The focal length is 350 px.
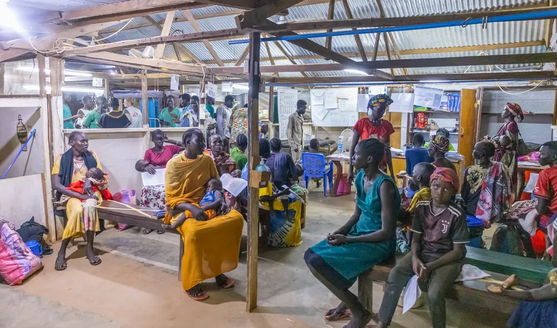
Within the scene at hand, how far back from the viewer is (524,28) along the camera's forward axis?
6.34 meters

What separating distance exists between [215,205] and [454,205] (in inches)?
89.2

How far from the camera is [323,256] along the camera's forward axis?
2.72m

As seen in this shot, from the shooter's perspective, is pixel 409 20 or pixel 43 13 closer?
pixel 409 20

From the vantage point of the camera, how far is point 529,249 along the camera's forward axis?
3.43m

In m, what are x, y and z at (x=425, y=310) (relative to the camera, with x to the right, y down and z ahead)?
(1.36, 1.36, 3.22)

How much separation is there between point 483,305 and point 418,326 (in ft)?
2.62

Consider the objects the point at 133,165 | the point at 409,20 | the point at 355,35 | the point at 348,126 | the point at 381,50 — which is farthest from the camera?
the point at 348,126

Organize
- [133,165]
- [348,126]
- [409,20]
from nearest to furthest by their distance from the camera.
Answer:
[409,20] < [133,165] < [348,126]

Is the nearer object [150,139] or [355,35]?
[355,35]

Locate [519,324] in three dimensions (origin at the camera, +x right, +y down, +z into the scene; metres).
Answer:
(1.58, 1.05, 2.27)

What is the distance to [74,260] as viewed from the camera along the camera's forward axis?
430cm

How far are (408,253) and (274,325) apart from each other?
1.29m

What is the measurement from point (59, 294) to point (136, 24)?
23.3 feet

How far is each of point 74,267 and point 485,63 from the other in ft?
17.2

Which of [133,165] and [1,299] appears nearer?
[1,299]

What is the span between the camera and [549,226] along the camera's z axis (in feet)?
9.84

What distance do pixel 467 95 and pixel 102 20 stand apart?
314 inches

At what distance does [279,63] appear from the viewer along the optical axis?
9453mm

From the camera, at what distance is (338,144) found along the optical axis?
30.2 ft

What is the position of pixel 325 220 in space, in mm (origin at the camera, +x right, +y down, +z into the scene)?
(811, 986, 6074)

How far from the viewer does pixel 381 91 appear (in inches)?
354

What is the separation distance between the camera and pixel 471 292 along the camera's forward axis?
7.78 feet
